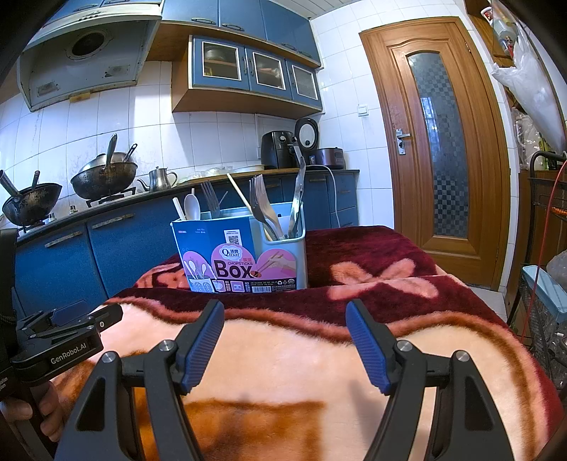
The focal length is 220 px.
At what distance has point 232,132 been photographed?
131.2cm

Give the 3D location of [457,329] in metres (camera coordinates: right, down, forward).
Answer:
(0.160, 0.077, 0.142)

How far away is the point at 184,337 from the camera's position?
7.9 centimetres

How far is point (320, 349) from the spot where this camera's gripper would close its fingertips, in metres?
0.072

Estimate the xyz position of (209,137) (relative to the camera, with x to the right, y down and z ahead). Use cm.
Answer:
(-48.0, -69.4, 120.5)

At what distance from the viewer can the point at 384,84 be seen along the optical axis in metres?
1.066

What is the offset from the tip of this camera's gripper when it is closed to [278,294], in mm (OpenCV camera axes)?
(-9, 26, 147)

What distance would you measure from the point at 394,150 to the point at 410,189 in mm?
283

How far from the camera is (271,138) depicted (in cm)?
122.0

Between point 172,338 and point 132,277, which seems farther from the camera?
point 132,277

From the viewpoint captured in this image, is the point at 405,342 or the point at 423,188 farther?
the point at 423,188

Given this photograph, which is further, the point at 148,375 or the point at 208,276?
the point at 208,276

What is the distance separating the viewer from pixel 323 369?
0.484ft

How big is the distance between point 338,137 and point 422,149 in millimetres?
662

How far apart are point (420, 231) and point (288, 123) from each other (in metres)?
1.342

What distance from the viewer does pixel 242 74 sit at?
95.4 cm

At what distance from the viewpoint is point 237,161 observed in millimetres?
1377

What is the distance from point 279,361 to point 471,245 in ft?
4.851

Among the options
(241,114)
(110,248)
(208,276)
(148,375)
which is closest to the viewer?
(148,375)

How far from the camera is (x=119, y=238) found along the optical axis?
54.7cm

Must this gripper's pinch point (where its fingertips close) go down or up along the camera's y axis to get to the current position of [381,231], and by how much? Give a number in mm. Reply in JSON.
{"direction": "up", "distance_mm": 72}

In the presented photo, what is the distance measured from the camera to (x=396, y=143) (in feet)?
3.908

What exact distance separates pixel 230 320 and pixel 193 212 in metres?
0.185

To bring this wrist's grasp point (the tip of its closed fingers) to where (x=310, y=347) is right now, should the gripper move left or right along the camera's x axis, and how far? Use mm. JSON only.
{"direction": "right", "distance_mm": 22}

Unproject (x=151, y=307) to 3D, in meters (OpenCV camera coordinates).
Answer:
(-0.191, 0.088, 0.263)

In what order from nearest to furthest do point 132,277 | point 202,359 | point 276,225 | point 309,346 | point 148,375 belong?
point 148,375, point 202,359, point 309,346, point 276,225, point 132,277

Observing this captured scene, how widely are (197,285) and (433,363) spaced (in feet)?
1.031
